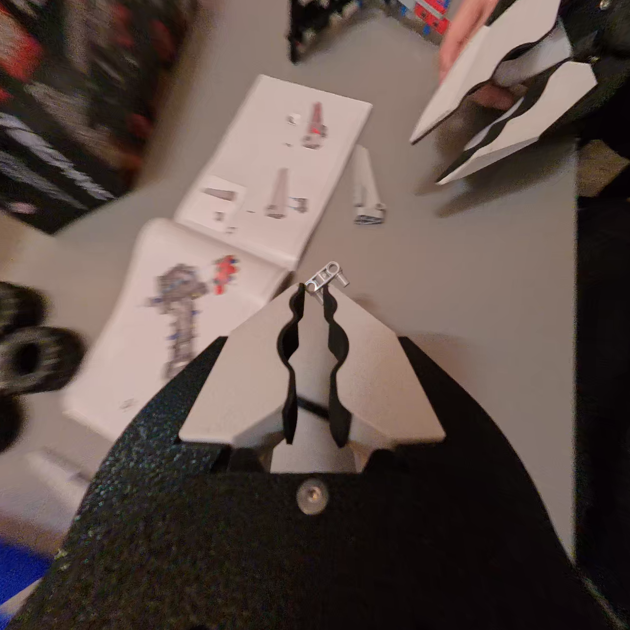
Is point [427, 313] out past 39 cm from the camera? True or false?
False.
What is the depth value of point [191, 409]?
Around 7 cm.
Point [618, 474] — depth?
Around 19 cm.
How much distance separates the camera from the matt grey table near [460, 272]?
Around 23 cm.
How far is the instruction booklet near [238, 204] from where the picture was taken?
Around 25 cm.
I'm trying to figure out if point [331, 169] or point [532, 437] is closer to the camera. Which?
Point [532, 437].
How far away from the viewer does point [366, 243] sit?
Around 24 cm.
